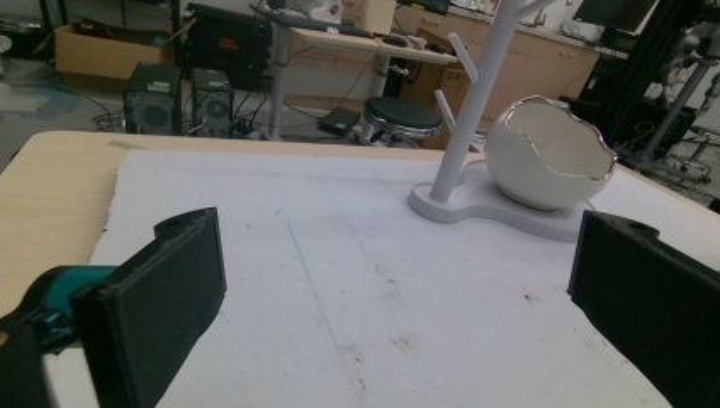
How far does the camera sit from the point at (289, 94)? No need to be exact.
2577 mm
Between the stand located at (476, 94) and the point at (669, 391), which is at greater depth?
The stand located at (476, 94)
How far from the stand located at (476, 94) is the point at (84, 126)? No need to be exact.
2277 mm
